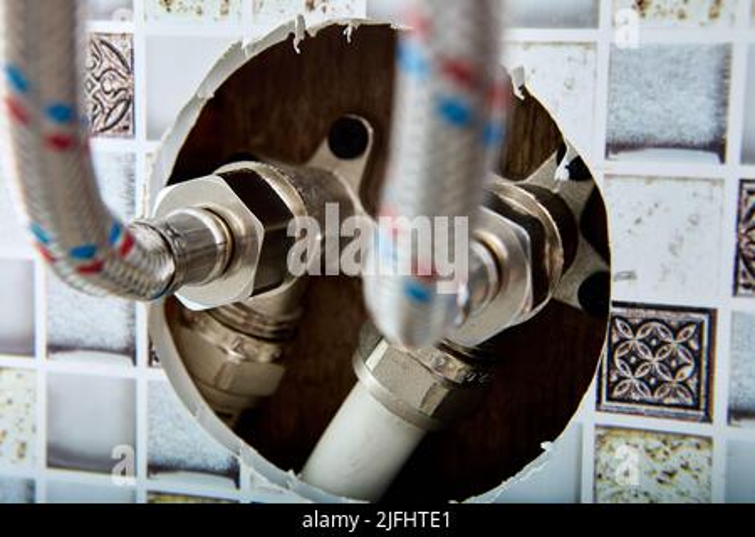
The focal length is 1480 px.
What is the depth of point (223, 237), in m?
0.26
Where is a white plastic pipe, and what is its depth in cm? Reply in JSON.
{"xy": [361, 448], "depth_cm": 30.1}
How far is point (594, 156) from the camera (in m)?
0.26
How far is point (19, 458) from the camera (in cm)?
30.5
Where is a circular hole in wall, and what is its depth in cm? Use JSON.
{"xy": [334, 304], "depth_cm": 34.6}
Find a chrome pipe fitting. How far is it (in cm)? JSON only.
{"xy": [420, 381], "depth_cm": 29.0}
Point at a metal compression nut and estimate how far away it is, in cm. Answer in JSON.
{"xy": [245, 227], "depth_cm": 26.6}
